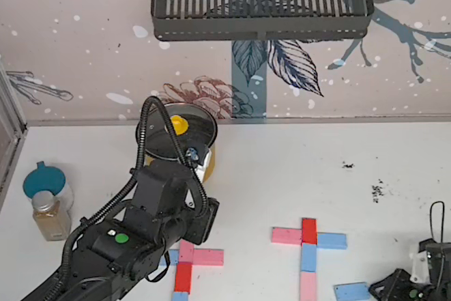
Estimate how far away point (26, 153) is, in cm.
119.2
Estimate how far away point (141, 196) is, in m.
0.61
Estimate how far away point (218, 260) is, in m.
0.97
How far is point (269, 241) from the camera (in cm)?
101.1
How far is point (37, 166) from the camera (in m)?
1.05
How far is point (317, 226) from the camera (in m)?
1.03
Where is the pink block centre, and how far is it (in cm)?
(202, 255), 98.0 cm
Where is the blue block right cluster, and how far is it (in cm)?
(339, 241), 100.0 cm
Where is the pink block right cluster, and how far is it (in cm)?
(279, 235), 101.5 cm
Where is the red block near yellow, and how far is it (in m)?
(309, 233), 1.019 m
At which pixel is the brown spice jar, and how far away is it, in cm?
(52, 212), 96.3 cm
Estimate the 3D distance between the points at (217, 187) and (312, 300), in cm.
33.7
